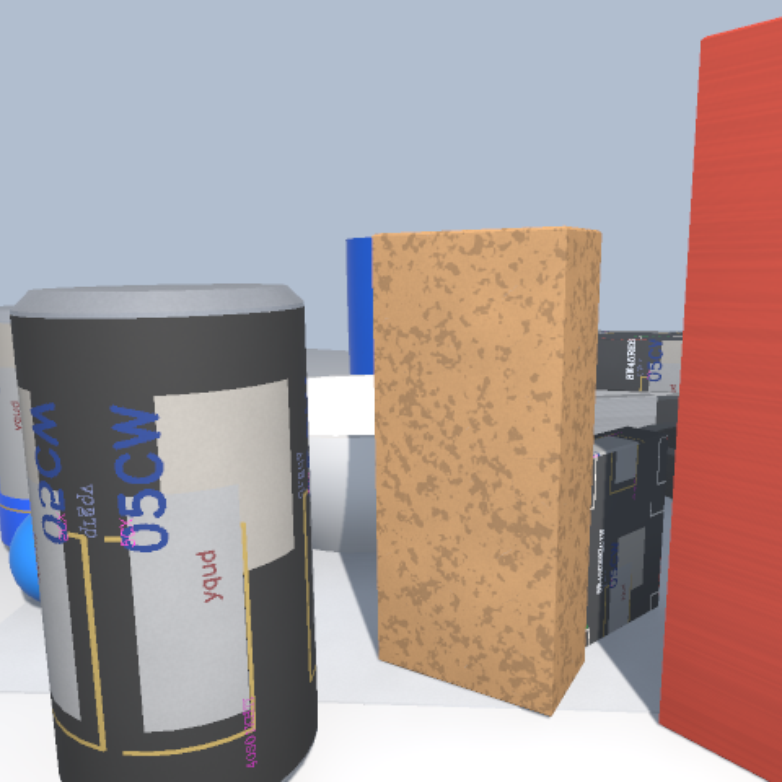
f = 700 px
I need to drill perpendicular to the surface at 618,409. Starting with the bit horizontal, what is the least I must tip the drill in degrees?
~0 deg
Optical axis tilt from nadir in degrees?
~80 deg
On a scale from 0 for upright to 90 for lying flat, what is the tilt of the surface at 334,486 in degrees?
~28 deg
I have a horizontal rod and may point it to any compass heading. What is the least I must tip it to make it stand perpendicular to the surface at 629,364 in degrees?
~0 deg
